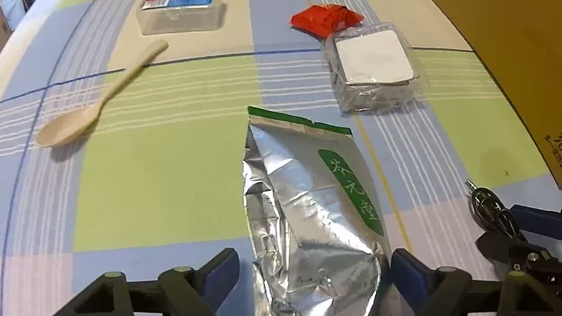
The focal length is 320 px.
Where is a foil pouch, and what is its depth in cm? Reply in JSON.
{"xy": [314, 215], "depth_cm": 13.5}
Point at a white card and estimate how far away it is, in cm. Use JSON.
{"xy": [376, 57], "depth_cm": 23.7}
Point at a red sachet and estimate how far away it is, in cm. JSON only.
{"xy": [321, 21], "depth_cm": 27.8}
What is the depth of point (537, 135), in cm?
25.8
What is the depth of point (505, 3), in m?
0.252
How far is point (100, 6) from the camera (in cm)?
28.8
